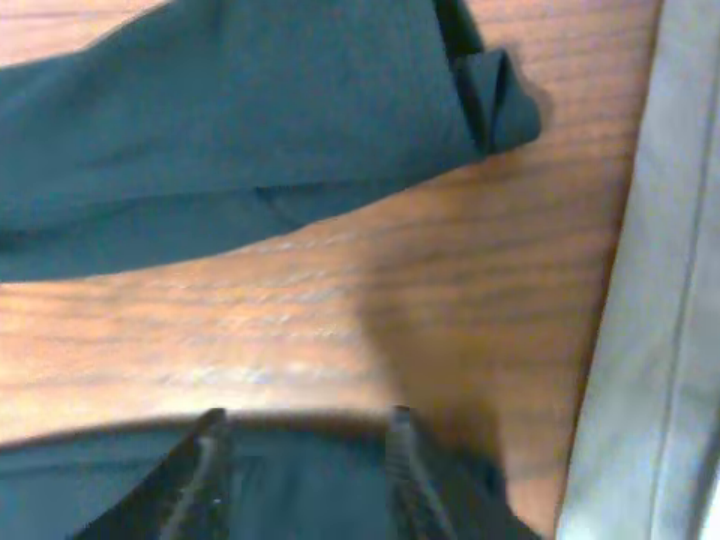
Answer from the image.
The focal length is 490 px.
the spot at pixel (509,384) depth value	135 mm
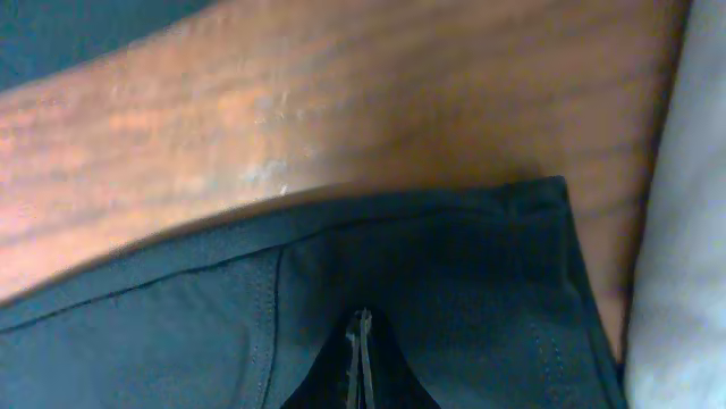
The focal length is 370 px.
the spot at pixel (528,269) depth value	87 mm
